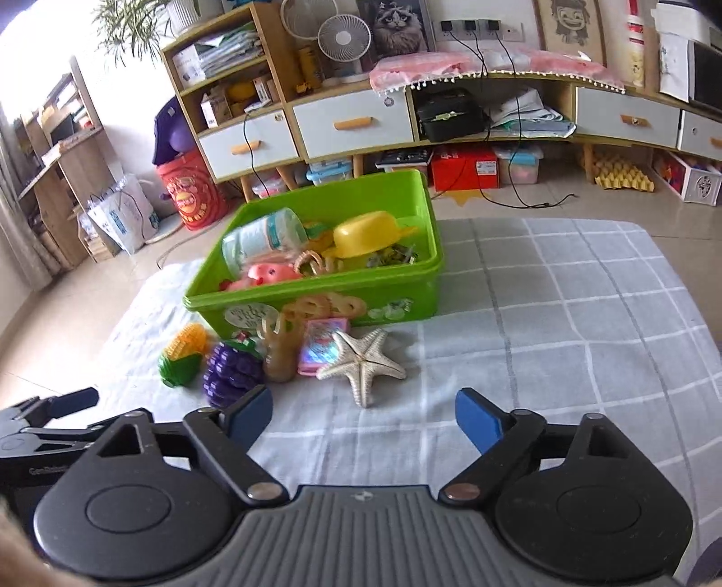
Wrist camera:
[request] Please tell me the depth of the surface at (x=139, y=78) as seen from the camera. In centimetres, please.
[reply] It's 98.8 centimetres away.
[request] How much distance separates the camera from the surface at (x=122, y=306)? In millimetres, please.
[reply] 1117 millimetres.
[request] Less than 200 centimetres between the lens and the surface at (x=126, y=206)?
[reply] yep
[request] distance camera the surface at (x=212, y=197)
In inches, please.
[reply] The camera is 50.5 inches from the surface at (x=212, y=197).
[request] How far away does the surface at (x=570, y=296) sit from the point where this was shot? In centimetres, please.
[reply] That's 27.8 centimetres.
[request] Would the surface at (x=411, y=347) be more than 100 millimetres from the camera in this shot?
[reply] yep
